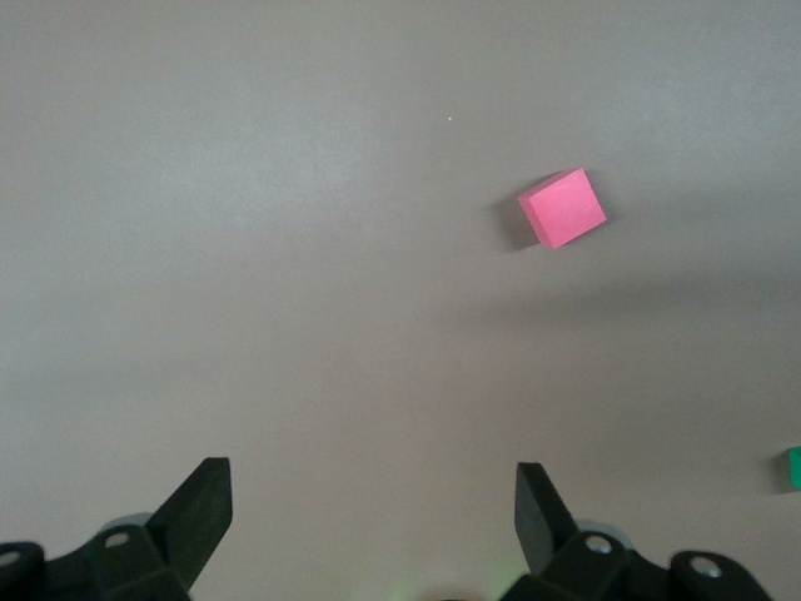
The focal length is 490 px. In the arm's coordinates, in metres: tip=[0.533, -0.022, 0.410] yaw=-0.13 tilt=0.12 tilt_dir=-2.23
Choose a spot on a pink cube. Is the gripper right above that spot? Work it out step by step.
Pink cube: at (563, 209)
Going straight down, the gripper lands at: (417, 290)
Error right in the image ≈ 0.149 m
Error up in the image ≈ 0.091 m
Image right, in the arm's axes = (cos(yaw), sin(yaw)) = (cos(-0.13), sin(-0.13)) = (0.992, -0.130)
Image up, in the arm's axes = (-sin(yaw), cos(yaw)) = (0.130, 0.992)
Move = error right × image right + error up × image up = 0.149 × (0.992, -0.130) + 0.091 × (0.130, 0.992) = (0.160, 0.071) m
Target = tip + move = (0.533, -0.022) + (0.160, 0.071) = (0.693, 0.049) m
Distance to move = √(0.160² + 0.071²) = 0.175 m
Lined up (within 0.02 m)? 0.175 ≥ 0.02, so no
